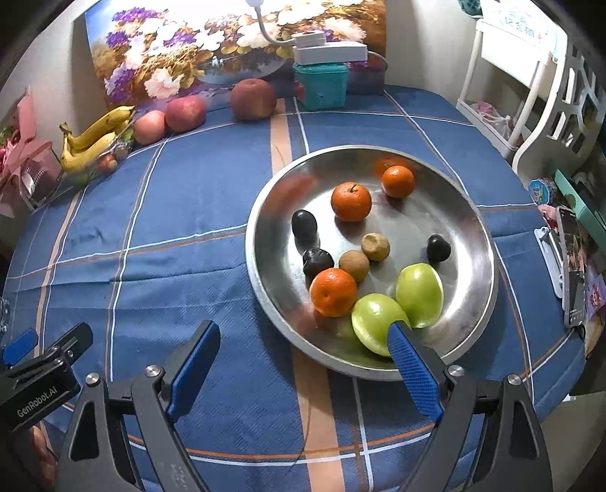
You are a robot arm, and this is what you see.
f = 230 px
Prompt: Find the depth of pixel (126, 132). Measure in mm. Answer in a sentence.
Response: The z-distance from the camera to pixel (126, 132) is 303 mm.

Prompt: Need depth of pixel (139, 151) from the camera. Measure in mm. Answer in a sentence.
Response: Pixel (139, 151) is at a depth of 330 mm.

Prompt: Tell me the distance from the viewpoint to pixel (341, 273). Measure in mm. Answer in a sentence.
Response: The estimated depth of pixel (341, 273) from the camera is 171 mm.

